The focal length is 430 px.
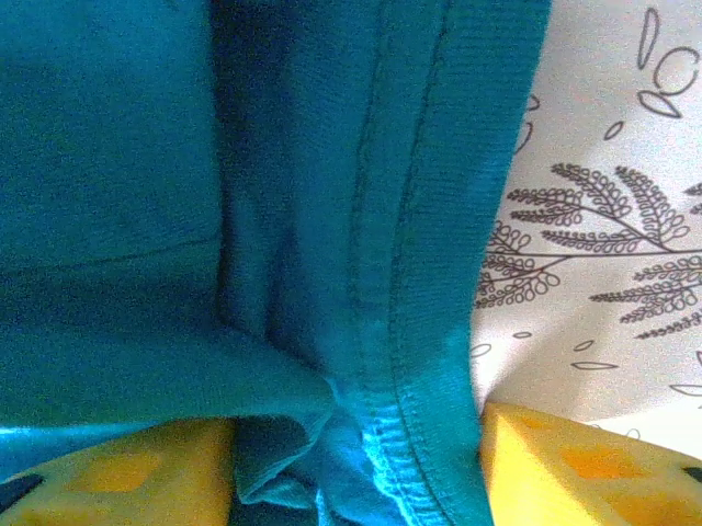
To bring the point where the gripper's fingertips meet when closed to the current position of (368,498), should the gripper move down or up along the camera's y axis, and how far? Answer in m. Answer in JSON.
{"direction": "down", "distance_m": 0.019}

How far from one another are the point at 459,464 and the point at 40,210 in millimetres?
89

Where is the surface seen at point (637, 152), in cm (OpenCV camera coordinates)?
(4.2, -1.6, 6.3)

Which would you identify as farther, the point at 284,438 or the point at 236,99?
the point at 284,438

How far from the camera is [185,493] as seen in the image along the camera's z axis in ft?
0.210

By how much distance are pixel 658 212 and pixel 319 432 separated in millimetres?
72

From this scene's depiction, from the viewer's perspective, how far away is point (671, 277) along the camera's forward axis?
73 mm

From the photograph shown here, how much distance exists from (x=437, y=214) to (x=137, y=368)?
51mm

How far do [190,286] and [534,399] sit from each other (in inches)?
2.83

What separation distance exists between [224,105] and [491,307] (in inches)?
2.22

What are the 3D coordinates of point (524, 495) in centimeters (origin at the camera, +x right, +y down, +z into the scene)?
(2.8, 3.8, 6.8)

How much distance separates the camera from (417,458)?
0.288ft

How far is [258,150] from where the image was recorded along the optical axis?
0.067 meters

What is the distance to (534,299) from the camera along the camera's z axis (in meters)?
0.076

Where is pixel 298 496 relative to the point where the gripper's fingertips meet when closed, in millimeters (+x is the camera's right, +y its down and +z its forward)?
(-14, 18, 4)

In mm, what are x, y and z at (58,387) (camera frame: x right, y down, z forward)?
(-41, 17, 59)

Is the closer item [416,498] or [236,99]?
[236,99]

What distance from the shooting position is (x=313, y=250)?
0.070 m

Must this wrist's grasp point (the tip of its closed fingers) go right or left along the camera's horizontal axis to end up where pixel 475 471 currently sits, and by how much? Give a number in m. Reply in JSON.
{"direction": "right", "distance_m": 0.026}

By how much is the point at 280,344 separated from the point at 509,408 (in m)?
0.047

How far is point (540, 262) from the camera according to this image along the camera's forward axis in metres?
0.072

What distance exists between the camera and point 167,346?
2.66 inches

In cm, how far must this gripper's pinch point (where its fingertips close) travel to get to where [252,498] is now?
3.0

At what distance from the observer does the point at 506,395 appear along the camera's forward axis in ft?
0.291

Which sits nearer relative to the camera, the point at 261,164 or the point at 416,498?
the point at 261,164
